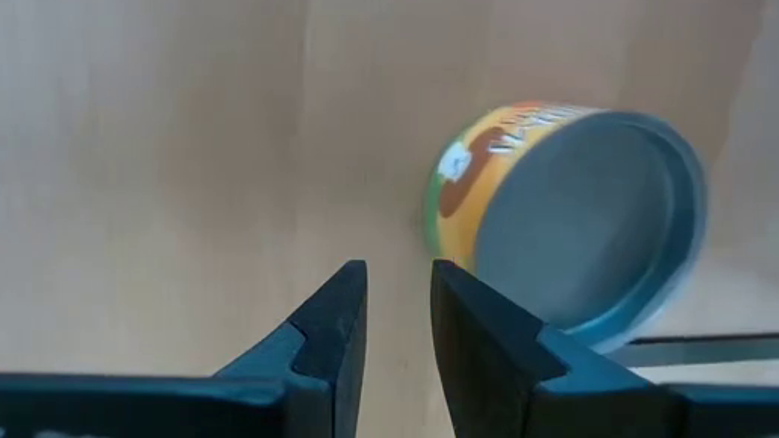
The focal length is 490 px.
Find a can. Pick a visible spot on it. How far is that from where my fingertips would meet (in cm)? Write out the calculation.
Where the fingertips would meet: pixel (395, 280), depth ≈ 11.0 cm
Can: pixel (565, 212), depth ≈ 13.0 cm
Ahead = object depth - fingertip depth = 13.0 - 11.0 = 2.0 cm
Right of the fingertips ≈ 4.8 cm
Down from the fingertips ≈ -1.4 cm
Distance = sqrt(ahead^2 + right^2 + down^2) = sqrt(2.0^2 + 4.8^2 + (-1.4)^2) = 5.4 cm
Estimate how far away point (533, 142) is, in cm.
11.3
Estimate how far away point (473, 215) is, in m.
0.114
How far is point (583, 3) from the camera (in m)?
0.139
